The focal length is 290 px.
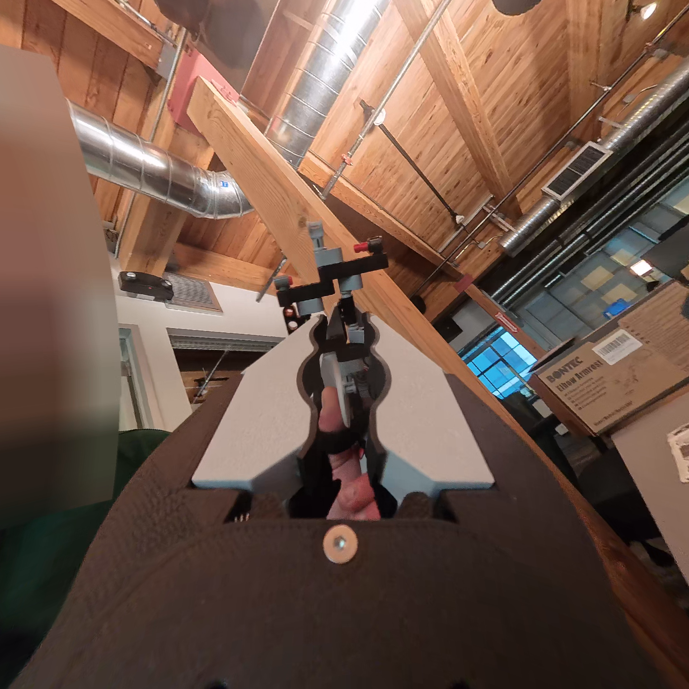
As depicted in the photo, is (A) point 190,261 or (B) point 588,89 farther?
(B) point 588,89

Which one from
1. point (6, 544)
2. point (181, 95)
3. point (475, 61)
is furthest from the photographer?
point (475, 61)

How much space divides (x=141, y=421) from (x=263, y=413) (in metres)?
1.849

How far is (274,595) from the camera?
0.143 feet

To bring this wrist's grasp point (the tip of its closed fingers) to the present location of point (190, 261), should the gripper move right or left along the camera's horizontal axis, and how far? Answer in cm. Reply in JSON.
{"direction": "left", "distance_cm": 132.1}

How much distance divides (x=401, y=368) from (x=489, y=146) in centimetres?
399.7

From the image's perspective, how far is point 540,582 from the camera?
0.148 feet

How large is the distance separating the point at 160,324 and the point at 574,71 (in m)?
5.046

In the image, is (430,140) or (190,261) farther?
(430,140)

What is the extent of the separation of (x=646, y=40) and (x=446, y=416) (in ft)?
20.801

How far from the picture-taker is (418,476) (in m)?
0.065

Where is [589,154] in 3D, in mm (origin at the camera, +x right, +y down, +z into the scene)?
(3135, -2432, 3700)

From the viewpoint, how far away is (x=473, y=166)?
3.777 m

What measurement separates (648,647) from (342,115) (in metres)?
3.189

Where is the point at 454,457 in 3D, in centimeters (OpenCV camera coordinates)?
(2.6, 2.7, 6.8)

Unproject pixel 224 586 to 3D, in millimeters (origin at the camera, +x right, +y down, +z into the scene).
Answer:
(-18, 37, 44)

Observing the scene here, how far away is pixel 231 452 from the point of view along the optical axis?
69mm

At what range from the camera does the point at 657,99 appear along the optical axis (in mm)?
3435

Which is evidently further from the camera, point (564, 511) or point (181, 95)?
point (181, 95)

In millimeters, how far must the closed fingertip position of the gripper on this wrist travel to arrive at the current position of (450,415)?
86

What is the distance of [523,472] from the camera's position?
6.5cm

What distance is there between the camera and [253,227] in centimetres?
285.5

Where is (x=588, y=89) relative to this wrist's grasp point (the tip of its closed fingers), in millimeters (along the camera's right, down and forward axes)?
(2837, -2956, 3211)

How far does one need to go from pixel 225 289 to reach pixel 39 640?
2.728 metres

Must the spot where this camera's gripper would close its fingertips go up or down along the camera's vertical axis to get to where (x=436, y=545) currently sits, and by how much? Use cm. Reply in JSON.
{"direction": "down", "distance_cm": 4.9}

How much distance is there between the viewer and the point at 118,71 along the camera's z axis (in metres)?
1.676

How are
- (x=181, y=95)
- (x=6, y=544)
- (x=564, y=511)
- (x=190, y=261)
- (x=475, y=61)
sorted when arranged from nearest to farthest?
(x=564, y=511), (x=6, y=544), (x=181, y=95), (x=190, y=261), (x=475, y=61)
